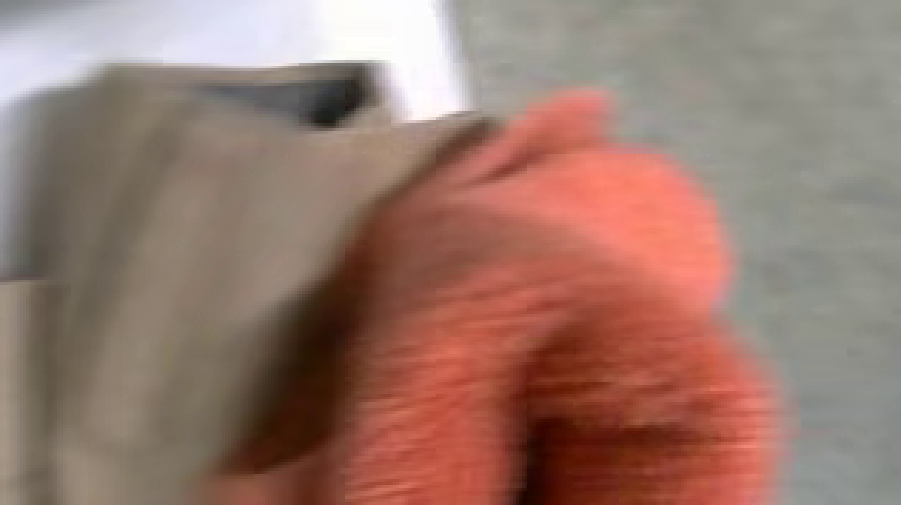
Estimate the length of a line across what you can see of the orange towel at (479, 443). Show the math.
True size ≈ 7.5 cm
Opposite edges: (252, 443), (774, 443)
Size in pixels = 774 - 252 = 522 px
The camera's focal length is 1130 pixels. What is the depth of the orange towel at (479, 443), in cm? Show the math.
Depth = focal length × true size / size in pixels = 1130 × 7.5 / 522 = 16.2 cm
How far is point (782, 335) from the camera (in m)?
0.549
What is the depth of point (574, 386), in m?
0.145
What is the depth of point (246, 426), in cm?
17.3
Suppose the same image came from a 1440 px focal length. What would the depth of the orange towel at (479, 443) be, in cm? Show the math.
Depth = focal length × true size / size in pixels = 1440 × 7.5 / 522 = 20.7 cm
